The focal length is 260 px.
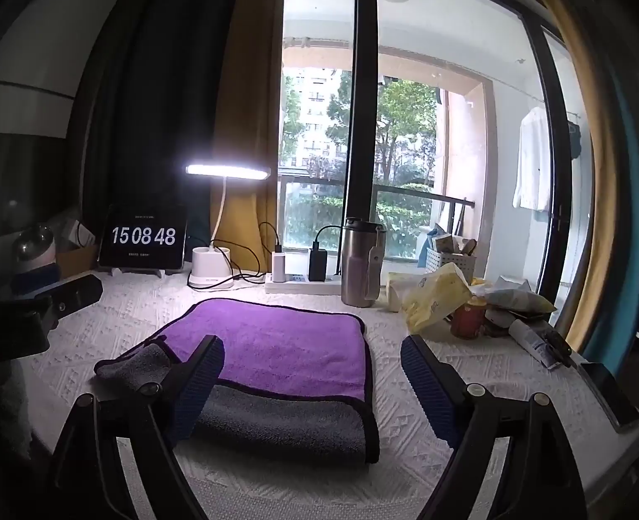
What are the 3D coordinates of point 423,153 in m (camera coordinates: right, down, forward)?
(1.151, -1.178, 2.503)

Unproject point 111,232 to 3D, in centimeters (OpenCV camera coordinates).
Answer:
(-54.6, -7.5, 50.9)

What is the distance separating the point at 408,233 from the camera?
2623 mm

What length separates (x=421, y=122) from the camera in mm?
2391

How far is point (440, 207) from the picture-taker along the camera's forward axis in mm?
2278

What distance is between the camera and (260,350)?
0.312 m

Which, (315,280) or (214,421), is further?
(315,280)

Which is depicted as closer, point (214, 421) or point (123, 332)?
point (214, 421)

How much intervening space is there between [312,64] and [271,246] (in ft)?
6.021

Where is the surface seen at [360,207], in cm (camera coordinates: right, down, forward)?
(11.6, -14.9, 70.8)

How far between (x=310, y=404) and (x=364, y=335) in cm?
19.3

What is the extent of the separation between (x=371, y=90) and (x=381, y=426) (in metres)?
0.769

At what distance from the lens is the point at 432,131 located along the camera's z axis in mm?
2419

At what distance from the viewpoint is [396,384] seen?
0.861 feet

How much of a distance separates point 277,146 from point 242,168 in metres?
0.160

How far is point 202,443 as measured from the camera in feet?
0.512

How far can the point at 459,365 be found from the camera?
0.953 ft

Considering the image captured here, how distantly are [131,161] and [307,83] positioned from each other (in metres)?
1.578

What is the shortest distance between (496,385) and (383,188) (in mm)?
2159

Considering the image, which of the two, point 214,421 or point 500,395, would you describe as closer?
point 214,421

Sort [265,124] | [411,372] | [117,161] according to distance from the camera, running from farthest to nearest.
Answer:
[117,161] > [265,124] > [411,372]

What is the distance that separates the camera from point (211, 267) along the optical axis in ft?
1.821

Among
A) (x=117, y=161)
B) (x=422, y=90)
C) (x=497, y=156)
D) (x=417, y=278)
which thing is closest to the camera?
(x=417, y=278)
